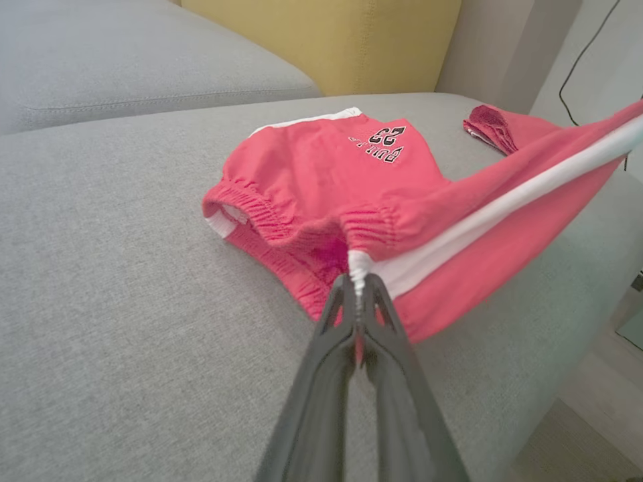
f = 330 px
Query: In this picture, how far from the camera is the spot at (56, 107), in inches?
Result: 19.5 inches from the camera.
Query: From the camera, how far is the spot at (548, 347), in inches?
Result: 9.7 inches.
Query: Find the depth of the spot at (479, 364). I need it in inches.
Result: The depth is 8.4 inches.
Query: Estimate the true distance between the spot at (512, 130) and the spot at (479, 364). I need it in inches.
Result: Best guess: 13.8 inches.
